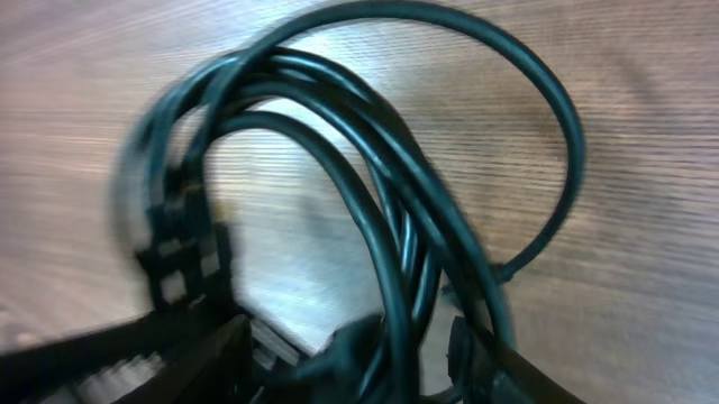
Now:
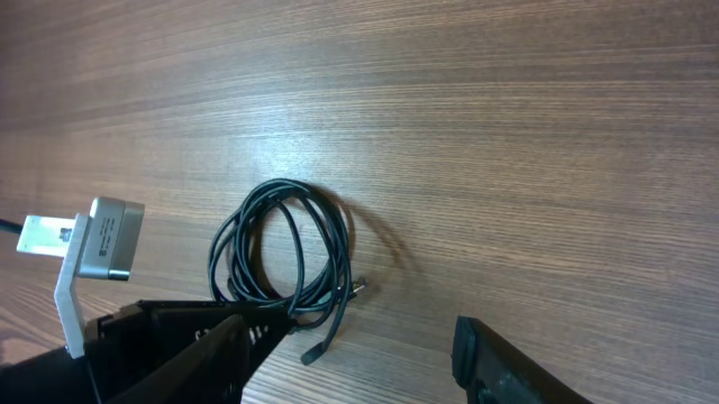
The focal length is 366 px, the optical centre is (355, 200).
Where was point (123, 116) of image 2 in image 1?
[63, 25]
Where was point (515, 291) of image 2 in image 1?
out of view
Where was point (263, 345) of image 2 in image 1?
moved
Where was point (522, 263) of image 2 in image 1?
out of view
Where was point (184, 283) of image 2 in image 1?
hidden
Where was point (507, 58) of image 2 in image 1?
out of view
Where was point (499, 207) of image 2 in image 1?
out of view
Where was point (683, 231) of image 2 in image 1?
out of view
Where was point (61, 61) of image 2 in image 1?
out of view
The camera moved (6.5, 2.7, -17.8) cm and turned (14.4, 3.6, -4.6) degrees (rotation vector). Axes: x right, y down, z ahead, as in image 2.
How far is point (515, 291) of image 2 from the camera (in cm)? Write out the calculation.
Match in image 1: out of view, so can't triangulate
Depth by eye ~ 29.1 cm
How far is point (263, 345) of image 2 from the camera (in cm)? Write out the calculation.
Match in image 1: it moved, so can't triangulate
Depth by eye ~ 21.3 cm
